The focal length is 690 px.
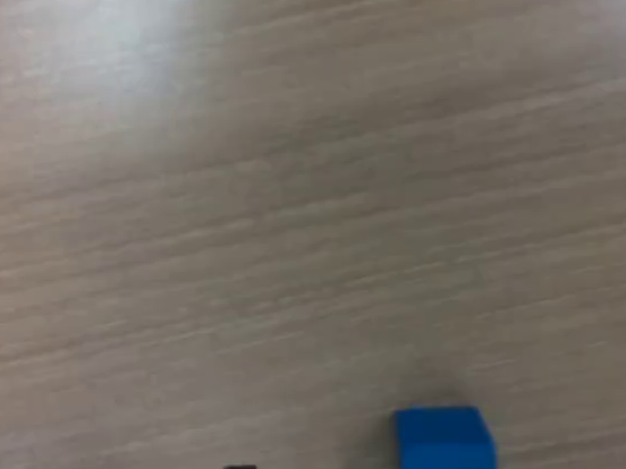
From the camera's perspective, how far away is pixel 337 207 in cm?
20.6

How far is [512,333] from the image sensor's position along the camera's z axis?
0.209m

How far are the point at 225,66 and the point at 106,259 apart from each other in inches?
2.67

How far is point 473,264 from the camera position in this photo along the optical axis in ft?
0.680

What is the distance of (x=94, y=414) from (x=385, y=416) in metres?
0.089

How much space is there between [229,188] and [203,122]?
0.021 metres

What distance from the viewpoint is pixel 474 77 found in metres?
0.201

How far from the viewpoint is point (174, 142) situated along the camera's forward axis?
0.204 metres

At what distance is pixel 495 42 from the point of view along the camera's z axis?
7.85 inches

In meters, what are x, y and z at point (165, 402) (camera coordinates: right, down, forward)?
(-0.046, 0.052, 0.214)

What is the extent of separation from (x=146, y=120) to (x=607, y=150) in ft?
0.439

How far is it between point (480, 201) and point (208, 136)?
0.270ft

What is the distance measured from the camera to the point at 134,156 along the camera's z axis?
0.205 metres

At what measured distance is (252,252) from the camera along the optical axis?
20.8 centimetres

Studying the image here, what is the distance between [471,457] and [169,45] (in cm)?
14.2

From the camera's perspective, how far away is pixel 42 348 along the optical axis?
213 mm

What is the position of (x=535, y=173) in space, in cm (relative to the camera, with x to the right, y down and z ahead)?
(6.5, -1.8, 20.4)

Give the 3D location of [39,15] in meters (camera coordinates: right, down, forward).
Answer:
(-0.078, -0.063, 0.200)
